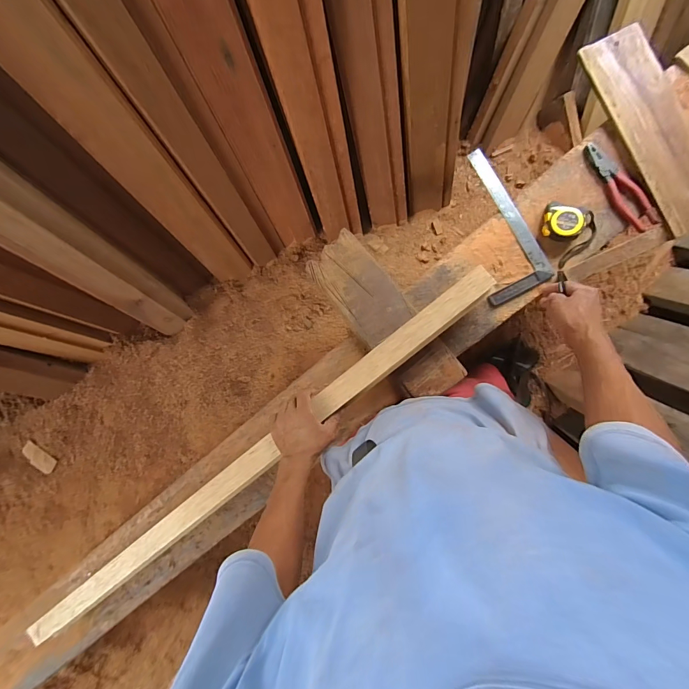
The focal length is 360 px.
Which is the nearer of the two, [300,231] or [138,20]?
[138,20]

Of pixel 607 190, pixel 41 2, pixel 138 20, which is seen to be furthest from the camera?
pixel 607 190

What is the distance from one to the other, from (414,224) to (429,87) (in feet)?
1.27

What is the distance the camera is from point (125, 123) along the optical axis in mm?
568

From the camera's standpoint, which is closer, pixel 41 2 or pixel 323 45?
pixel 41 2

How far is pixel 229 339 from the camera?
1.01 m

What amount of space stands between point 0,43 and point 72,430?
0.81 metres

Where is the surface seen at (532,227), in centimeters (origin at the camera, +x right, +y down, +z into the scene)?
(37.1, -23.1, 70.4)

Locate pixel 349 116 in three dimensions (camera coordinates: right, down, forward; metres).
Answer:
(0.010, -0.458, 0.715)

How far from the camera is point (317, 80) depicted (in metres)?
0.61

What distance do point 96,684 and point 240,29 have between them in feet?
7.37

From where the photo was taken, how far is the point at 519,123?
1057 mm

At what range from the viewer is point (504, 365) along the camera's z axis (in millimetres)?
1097

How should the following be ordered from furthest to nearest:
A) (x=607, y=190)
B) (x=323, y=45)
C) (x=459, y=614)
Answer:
1. (x=607, y=190)
2. (x=323, y=45)
3. (x=459, y=614)

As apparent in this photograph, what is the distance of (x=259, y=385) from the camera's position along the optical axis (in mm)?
1014

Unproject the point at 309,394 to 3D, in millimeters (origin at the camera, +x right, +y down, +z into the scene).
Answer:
(-66, 93, 662)

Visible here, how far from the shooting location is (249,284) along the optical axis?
3.414 feet

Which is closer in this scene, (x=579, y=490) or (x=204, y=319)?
(x=579, y=490)

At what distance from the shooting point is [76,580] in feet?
2.73

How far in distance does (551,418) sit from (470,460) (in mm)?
1043

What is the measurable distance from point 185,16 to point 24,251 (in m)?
0.45

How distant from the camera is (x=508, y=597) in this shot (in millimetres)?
211

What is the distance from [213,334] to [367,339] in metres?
0.50
